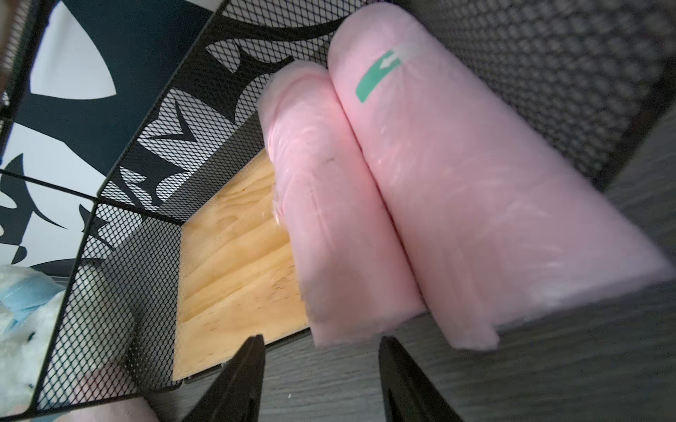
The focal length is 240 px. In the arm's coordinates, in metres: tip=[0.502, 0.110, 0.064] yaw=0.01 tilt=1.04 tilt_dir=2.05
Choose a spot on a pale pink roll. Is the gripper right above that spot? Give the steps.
Pale pink roll: pixel (519, 247)
Spot straight below the gripper: (327, 348)
Gap right in the picture ≈ 0.069 m
Gap up in the picture ≈ 0.024 m
Picture right, in the arm's axes = (cos(yaw), sin(yaw)) = (cos(0.01), sin(0.01)) = (1.000, 0.010)
Picture up, in the arm's axes = (-sin(yaw), cos(yaw)) = (-0.010, 1.000)
Move = gap right × picture right + gap up × picture up = 0.069 × (1.000, 0.010) + 0.024 × (-0.010, 1.000) = (0.069, 0.025) m
Target = tip + move = (0.502, 0.110) + (0.069, 0.025) = (0.571, 0.135) m
Length of the move = √(0.069² + 0.025²) = 0.073 m
Lined up (within 0.02 m)? 0.073 ≥ 0.02, so no
